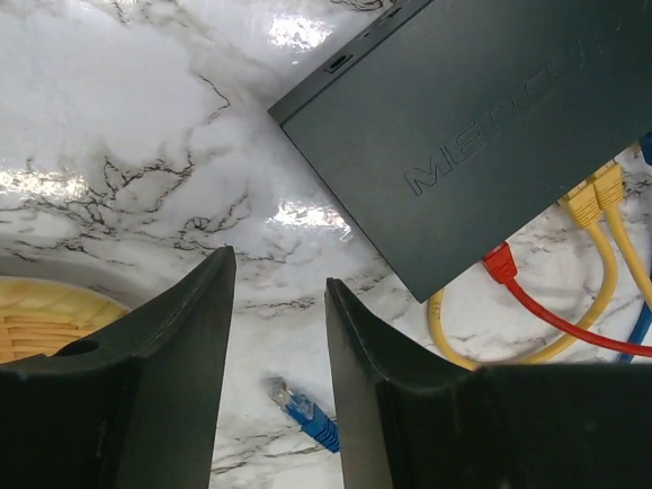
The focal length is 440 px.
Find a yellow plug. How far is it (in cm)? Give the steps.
Pixel: (580, 205)
Edge pixels: (570, 215), (596, 197)
Size in the image = √((596 - 570)² + (215 - 197)²) = 32 px
Real size ≈ 1.4 cm
Depth = focal length · real size / size in the image = 440 · 1.4 / 32 = 19.2 cm
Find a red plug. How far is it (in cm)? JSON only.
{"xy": [498, 261], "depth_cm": 20.2}
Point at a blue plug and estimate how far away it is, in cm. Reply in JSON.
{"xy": [297, 406], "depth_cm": 21.5}
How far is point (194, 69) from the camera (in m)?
0.151
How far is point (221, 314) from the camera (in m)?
0.130
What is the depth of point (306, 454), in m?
0.241
